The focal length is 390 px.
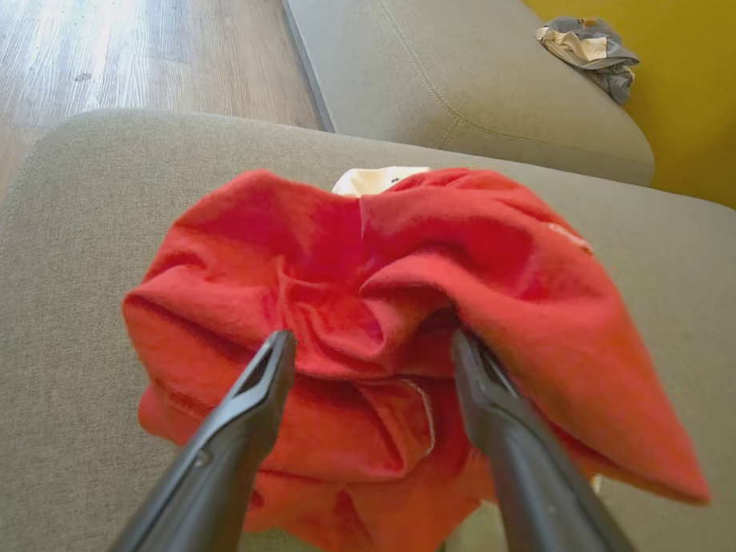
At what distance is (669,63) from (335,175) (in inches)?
30.50

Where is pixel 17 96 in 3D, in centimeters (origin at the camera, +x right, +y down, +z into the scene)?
(-65.1, -33.4, 71.0)

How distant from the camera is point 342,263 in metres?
0.137

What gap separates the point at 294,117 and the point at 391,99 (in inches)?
16.73

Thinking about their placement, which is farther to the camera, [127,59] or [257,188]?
[127,59]

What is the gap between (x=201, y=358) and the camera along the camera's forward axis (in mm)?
117

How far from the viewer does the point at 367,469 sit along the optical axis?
0.113 m

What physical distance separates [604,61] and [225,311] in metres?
0.815

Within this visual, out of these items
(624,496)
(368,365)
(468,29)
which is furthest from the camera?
(468,29)

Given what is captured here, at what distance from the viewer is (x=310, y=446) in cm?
11.4

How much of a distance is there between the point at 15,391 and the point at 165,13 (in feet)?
3.919

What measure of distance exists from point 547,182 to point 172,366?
41.3 centimetres

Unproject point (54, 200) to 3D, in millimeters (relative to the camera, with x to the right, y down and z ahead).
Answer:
(-193, -46, 240)

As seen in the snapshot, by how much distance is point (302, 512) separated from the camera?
12.4cm

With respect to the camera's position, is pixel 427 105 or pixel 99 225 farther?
pixel 427 105

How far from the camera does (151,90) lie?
2.754 feet

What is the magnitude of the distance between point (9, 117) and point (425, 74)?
728mm

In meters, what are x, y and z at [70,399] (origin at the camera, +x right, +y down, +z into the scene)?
(-0.134, 0.056, 0.175)

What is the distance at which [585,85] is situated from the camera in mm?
671

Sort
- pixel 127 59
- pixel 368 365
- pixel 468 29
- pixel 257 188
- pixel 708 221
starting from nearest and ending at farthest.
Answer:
pixel 368 365 → pixel 257 188 → pixel 708 221 → pixel 468 29 → pixel 127 59

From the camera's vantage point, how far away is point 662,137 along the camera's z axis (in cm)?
72.3

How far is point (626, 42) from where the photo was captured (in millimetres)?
775

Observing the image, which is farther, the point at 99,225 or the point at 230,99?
the point at 230,99
